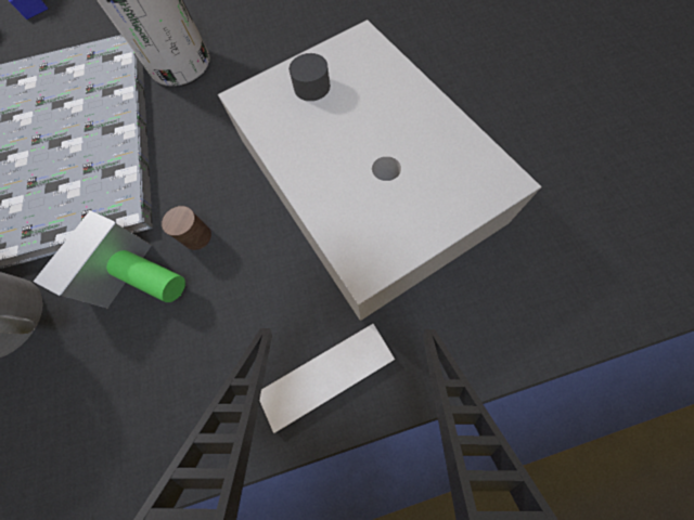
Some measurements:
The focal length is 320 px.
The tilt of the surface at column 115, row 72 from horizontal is 0°.
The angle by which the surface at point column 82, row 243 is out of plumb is 90°.
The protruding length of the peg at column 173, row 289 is 5 cm.
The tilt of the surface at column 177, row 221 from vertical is 90°.
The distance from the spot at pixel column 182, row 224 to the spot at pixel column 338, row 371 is 16 cm.
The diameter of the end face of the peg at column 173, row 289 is 2 cm.
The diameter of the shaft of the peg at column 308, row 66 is 3 cm.
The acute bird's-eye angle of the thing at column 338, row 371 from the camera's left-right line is 30°.
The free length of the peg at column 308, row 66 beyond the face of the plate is 2 cm.
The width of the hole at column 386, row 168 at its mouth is 2 cm.
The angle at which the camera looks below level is 69°.
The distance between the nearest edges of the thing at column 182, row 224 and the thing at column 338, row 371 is 13 cm.
